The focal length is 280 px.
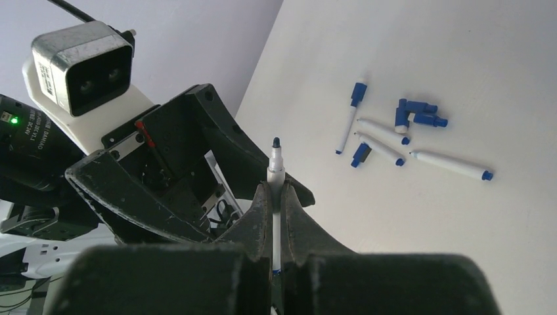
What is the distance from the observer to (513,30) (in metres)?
0.272

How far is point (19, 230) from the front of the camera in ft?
0.858

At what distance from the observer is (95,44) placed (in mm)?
151

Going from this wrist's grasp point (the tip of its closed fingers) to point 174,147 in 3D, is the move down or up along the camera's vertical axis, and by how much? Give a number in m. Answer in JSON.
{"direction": "up", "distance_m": 0.024}

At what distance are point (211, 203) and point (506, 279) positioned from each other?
0.259m

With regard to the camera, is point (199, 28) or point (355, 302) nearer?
point (355, 302)

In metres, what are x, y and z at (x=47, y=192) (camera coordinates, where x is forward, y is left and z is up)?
(0.226, 0.188, -0.028)

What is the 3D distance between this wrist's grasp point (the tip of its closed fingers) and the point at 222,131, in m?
0.080

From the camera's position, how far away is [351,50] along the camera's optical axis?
440 mm

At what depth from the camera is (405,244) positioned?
1.026ft

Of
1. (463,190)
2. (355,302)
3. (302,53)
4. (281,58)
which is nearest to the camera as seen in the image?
(355,302)

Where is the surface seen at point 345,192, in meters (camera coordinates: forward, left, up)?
(0.393, -0.090, -0.048)

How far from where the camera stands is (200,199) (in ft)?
0.735

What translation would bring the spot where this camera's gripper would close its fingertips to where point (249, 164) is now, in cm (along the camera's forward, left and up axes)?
(6.6, 2.3, 1.2)

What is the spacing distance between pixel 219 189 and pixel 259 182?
44mm

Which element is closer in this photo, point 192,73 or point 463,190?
point 463,190

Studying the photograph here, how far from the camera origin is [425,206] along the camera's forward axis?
30.4 cm

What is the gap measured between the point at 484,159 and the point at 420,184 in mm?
67

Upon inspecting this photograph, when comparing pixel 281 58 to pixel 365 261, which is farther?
pixel 281 58

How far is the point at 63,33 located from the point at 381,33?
37.6 centimetres

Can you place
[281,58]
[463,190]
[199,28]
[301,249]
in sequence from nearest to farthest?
1. [301,249]
2. [463,190]
3. [281,58]
4. [199,28]

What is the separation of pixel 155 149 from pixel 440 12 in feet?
1.157

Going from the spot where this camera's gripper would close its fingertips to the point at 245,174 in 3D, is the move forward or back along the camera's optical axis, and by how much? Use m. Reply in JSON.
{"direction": "forward", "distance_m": 0.075}

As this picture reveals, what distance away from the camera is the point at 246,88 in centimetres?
75.9

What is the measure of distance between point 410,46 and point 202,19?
0.472 metres

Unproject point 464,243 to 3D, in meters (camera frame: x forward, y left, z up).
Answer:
(0.268, -0.176, -0.082)

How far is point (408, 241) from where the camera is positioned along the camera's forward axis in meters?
0.311
